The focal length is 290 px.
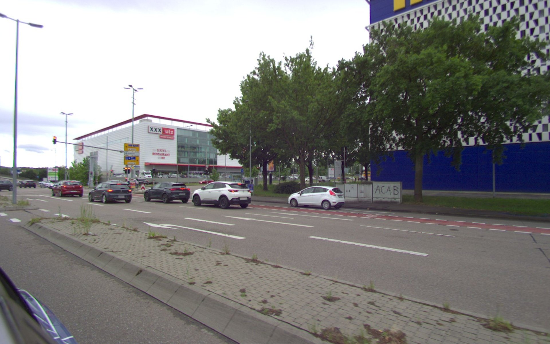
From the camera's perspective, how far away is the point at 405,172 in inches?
1352

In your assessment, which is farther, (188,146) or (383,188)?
(188,146)

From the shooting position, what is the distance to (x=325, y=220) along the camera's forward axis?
1197 cm

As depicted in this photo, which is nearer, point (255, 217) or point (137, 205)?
point (255, 217)

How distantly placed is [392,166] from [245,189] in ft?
81.4

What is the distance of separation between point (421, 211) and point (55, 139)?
37.1 meters

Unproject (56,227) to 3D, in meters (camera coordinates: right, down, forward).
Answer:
(-5.79, 1.49, 7.72)

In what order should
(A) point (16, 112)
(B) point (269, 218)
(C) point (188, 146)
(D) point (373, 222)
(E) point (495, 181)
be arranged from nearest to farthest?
1. (D) point (373, 222)
2. (B) point (269, 218)
3. (A) point (16, 112)
4. (E) point (495, 181)
5. (C) point (188, 146)

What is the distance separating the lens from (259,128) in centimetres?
2609

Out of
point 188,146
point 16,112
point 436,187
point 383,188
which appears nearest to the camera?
point 16,112

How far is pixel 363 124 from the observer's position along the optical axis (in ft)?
73.6

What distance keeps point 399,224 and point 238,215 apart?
22.5 ft

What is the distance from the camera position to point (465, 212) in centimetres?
1613

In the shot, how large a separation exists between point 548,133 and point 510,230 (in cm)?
2411

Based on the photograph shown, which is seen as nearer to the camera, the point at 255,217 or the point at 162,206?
the point at 255,217

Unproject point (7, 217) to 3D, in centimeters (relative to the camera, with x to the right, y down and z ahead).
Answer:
(-1063, 183, 1155)

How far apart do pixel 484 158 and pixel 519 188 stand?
397 centimetres

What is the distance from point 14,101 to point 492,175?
39066mm

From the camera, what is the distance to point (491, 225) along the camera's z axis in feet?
37.0

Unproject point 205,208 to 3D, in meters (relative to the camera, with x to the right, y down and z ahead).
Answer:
(-3.99, 2.23, 17.49)

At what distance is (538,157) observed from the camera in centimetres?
2673

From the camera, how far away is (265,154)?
34985mm

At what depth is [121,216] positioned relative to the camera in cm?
1227
